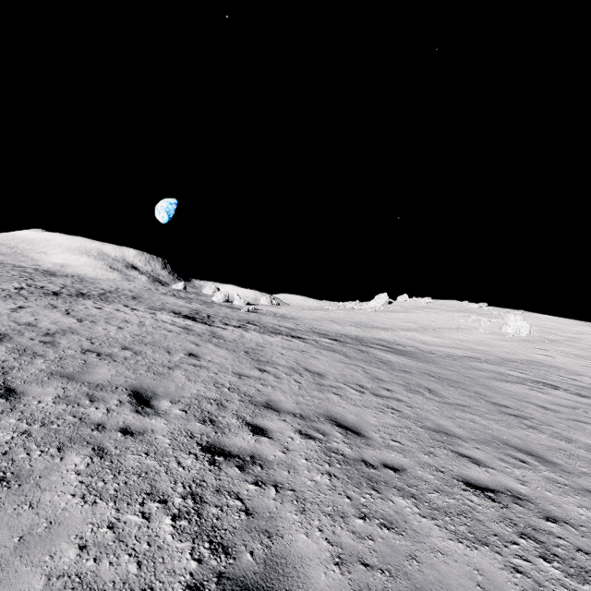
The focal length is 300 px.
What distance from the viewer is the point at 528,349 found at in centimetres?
2830

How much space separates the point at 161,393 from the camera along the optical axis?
6000mm

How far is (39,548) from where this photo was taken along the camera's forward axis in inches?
93.7

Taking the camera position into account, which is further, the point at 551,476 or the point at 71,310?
the point at 71,310

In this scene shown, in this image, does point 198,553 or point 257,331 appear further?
point 257,331

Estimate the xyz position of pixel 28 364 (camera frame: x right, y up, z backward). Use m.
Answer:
(-5.64, -1.45, -6.24)

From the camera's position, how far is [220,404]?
600cm

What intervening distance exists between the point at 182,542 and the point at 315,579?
1232mm

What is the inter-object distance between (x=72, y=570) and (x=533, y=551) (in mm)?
4709

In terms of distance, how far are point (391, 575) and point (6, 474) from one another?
13.2ft

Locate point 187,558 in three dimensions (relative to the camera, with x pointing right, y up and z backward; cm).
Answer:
(-93, -227, -255)

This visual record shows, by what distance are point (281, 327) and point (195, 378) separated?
55.4 ft

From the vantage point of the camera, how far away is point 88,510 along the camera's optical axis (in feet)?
9.34

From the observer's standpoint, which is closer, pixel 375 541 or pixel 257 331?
pixel 375 541

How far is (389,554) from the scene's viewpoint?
301cm

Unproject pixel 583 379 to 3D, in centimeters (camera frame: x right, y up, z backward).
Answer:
(1757, -516, -1805)

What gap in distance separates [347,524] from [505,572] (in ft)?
5.35

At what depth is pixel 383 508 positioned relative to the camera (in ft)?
12.2

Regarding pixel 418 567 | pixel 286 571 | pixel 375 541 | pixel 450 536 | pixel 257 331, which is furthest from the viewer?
pixel 257 331

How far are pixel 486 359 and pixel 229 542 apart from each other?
24.2 metres

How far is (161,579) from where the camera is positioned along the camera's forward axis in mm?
2330

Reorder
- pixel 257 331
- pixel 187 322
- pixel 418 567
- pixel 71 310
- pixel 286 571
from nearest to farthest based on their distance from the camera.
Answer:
pixel 286 571, pixel 418 567, pixel 71 310, pixel 187 322, pixel 257 331

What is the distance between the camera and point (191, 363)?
8633 mm
